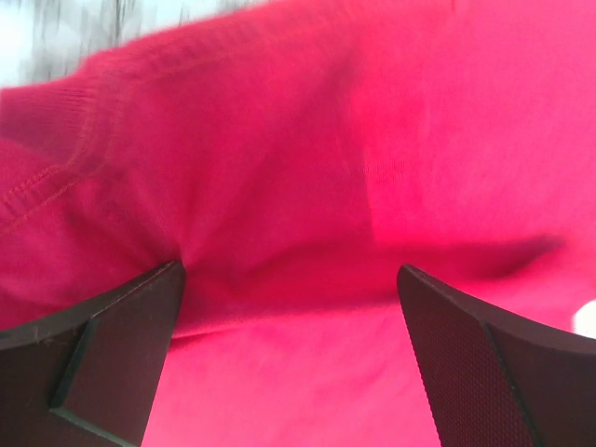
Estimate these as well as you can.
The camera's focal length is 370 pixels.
Input: How far ahead of the fingertips, along the approach axis, is the red cloth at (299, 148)?
Output: 3.5 centimeters
